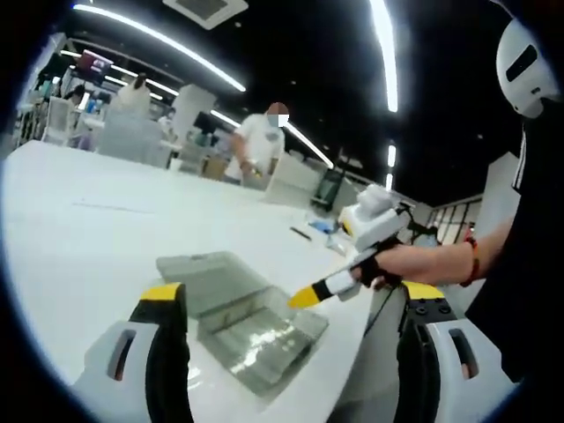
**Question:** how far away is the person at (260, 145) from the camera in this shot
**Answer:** Relative to the camera, the person at (260, 145) sits at a depth of 5.3 feet.

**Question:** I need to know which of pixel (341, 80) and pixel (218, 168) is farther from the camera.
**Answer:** Of pixel (341, 80) and pixel (218, 168), the one with the larger depth is pixel (218, 168).

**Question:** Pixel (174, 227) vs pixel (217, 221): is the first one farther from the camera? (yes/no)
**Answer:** No

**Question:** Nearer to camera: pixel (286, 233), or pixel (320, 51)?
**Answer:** Of pixel (286, 233) and pixel (320, 51), the camera is closer to pixel (286, 233).

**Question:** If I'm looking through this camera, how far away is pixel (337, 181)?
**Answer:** From the viewpoint of this photo, pixel (337, 181) is 7.2 feet away.

